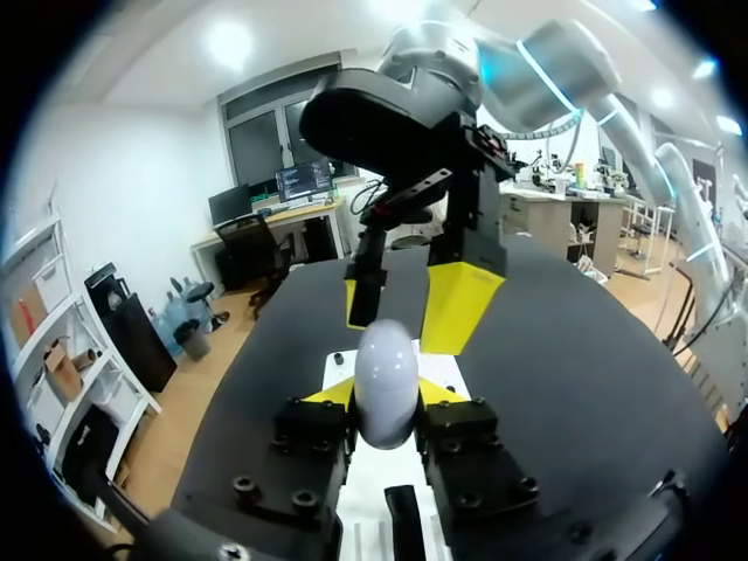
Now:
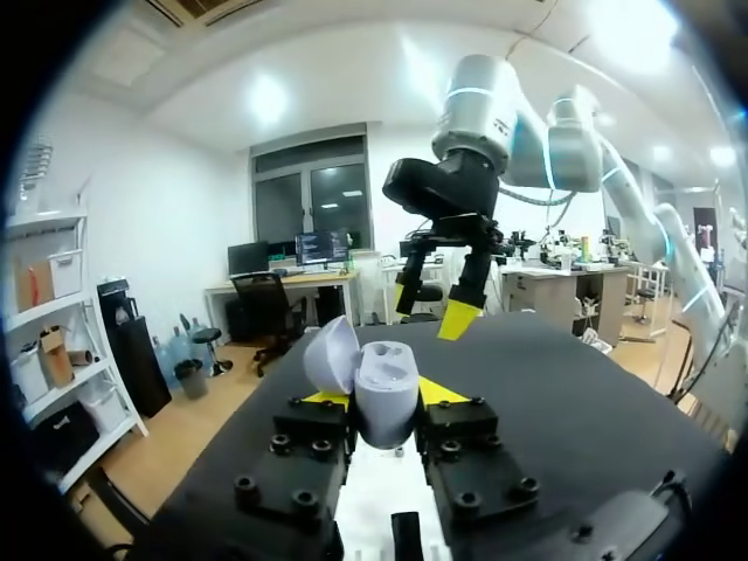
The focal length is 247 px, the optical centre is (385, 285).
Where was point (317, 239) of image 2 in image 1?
[298, 172]
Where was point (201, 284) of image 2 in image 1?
[186, 242]
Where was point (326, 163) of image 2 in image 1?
[301, 96]
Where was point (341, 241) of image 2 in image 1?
[323, 171]
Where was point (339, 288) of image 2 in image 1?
[325, 218]
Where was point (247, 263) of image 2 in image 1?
[230, 210]
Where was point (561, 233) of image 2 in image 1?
[554, 157]
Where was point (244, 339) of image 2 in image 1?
[238, 286]
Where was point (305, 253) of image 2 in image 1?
[287, 188]
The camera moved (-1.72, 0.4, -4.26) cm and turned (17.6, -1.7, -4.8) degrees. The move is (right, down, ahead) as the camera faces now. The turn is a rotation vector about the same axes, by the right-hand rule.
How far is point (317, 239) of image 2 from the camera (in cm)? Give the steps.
Match in image 1: (298, 172)
Lens distortion: too large to triangulate
Depth by eye ≈ 248.3 cm
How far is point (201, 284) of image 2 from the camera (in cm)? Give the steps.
Match in image 1: (186, 242)
Lens distortion: too large to triangulate
Depth by eye ≈ 214.8 cm
